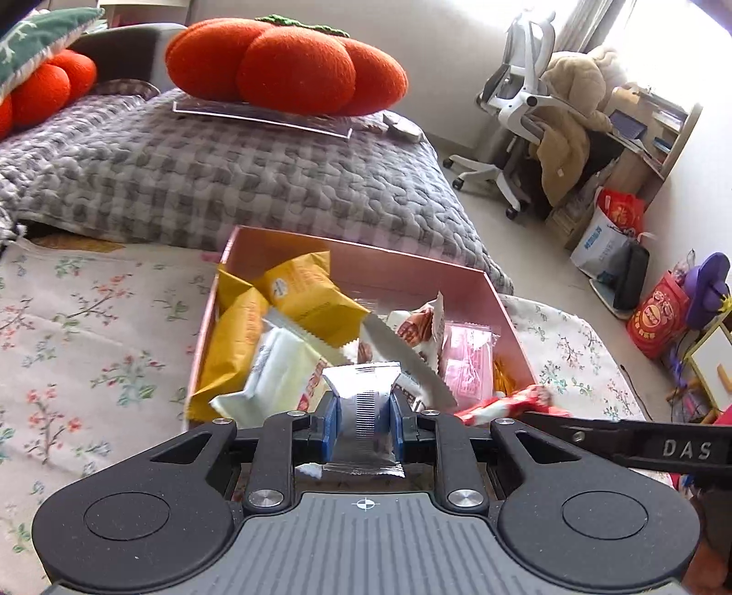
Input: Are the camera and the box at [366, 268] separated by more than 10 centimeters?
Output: yes
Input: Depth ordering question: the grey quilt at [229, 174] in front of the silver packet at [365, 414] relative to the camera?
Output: no
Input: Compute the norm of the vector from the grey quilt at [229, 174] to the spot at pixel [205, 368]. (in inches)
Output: About 8.0 inches, straight-line.
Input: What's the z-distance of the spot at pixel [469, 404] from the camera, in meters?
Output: About 0.205 meters from the camera.
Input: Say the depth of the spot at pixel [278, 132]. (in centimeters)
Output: Approximately 37.1 centimeters.
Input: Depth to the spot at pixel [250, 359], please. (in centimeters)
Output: That's 18.3 centimeters.
